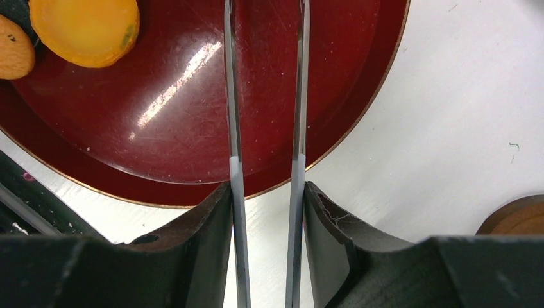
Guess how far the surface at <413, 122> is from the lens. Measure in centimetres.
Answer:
about 22.0 cm
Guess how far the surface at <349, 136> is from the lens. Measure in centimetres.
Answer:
about 22.1 cm
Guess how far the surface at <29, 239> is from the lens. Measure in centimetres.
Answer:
about 3.5 cm
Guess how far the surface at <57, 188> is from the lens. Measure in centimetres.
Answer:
about 22.3 cm
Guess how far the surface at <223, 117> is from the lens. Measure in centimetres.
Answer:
about 21.1 cm
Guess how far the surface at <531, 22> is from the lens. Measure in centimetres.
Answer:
about 20.5 cm
